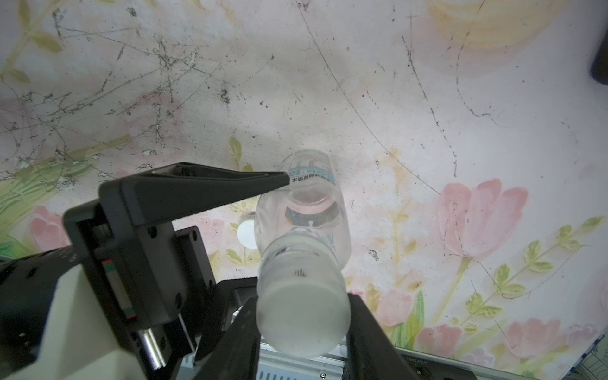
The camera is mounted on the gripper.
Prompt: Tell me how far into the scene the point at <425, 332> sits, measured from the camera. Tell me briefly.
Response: Along the camera's viewing axis, the point at <425, 332> is 0.316 metres out.

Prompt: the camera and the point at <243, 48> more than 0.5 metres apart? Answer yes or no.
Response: No

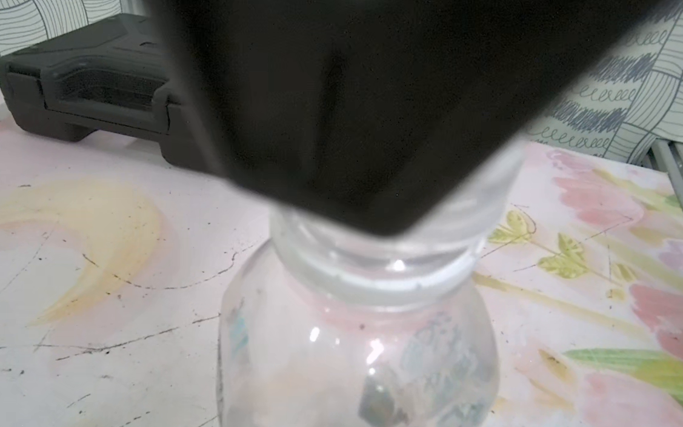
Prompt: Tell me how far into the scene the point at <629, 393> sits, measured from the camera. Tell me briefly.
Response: Along the camera's viewing axis, the point at <629, 393> is 0.231 metres out.

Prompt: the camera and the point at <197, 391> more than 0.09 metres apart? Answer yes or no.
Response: Yes

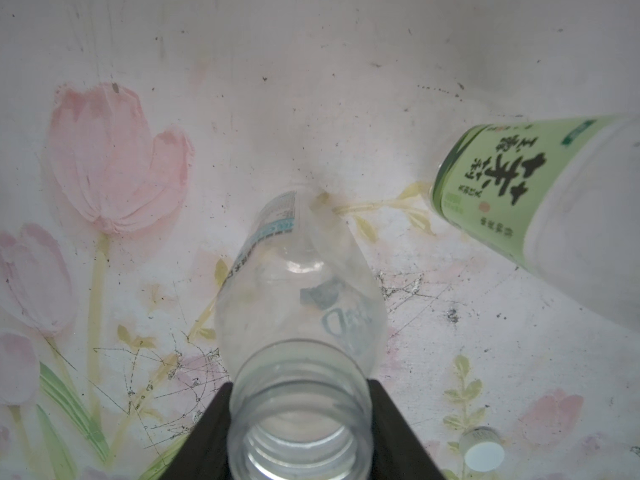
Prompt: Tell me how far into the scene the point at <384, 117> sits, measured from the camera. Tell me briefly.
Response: Along the camera's viewing axis, the point at <384, 117> is 0.208 metres out.

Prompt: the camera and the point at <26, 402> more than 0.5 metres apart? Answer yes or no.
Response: No

